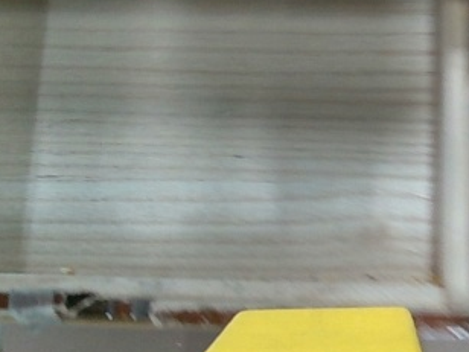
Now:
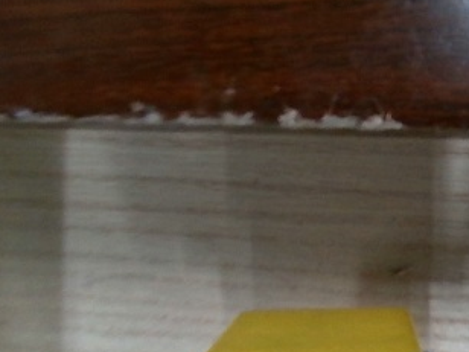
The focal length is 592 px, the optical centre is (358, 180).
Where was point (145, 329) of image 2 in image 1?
[80, 150]
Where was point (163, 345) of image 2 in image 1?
[90, 158]
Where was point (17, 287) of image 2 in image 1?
[6, 129]
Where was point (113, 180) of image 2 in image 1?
[68, 69]
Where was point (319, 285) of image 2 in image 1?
[180, 122]
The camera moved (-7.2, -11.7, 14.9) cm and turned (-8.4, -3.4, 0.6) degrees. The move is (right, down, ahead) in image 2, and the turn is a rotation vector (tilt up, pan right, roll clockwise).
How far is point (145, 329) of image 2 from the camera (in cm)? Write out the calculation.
In image 1: (80, 150)
Lens distortion: small
With the camera's turn undone = (80, 150) rotated by (8.4, 3.4, -0.6) degrees = (117, 66)
Shift in y = 66 - 329 = -263 px
Pixels from centre = 66 - 180 = -114 px
Depth = (focal length · move down - pixels from centre · move ahead) / shift = (592 · (-11.7) - (-114) · 14.9) / (-263) = (-6926.4 - (-1698.6)) / (-263) = -5227.8 / (-263) = 19.9 cm
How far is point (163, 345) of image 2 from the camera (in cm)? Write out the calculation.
In image 1: (90, 158)
Lens distortion: small
With the camera's turn undone = (90, 158) rotated by (8.4, 3.4, -0.6) degrees = (127, 74)
Shift in y = 74 - 345 = -271 px
Pixels from centre = 74 - 180 = -106 px
Depth = (focal length · move down - pixels from centre · move ahead) / shift = (592 · (-11.7) - (-106) · 14.9) / (-271) = (-6926.4 - (-1579.4)) / (-271) = -5347 / (-271) = 19.7 cm
